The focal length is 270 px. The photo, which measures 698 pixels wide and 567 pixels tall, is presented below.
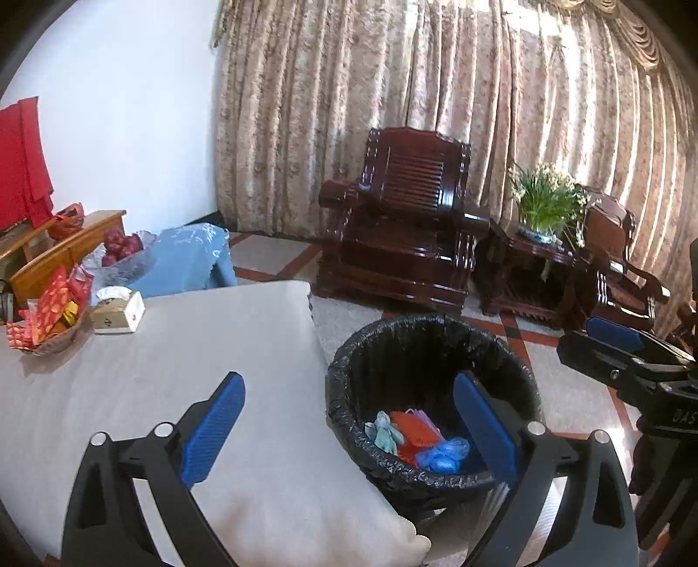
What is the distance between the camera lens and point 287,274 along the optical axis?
1683 mm

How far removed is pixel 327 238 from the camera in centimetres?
133.8

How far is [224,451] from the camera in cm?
26.9

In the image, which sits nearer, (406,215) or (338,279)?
(338,279)

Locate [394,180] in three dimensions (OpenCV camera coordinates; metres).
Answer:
(0.297, -0.772, 1.643)

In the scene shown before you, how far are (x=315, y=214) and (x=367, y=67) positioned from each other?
1.283 meters

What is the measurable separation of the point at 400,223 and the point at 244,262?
1.113 m

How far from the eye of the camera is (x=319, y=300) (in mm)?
1454

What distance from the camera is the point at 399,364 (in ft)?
1.651

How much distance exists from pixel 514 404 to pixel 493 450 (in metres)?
0.394

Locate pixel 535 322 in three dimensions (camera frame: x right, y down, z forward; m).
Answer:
(1.188, 0.166, 1.409)

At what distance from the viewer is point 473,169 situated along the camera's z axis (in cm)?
158.1

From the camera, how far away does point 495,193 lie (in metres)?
1.606

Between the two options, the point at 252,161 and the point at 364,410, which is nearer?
the point at 364,410

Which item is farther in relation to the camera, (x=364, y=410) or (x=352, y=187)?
(x=352, y=187)

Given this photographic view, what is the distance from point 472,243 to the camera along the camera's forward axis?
119.0 cm

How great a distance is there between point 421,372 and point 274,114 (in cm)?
215.8

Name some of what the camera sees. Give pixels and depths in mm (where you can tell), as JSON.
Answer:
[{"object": "dark wooden armchair", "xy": [402, 227], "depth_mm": 1572}, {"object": "white cloth", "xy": [174, 357], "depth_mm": 386}, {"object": "plant stand", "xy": [541, 244], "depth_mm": 1205}, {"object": "tissue box", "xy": [117, 309]}, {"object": "black liner", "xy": [349, 371], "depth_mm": 380}]
